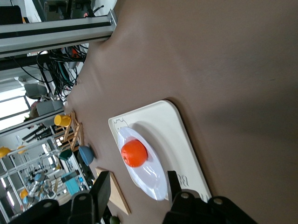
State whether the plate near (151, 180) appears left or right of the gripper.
Right.
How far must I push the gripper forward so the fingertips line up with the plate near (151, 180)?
14.7 inches.
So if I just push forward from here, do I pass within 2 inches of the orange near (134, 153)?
Nope.
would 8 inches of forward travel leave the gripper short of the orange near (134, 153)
Yep.
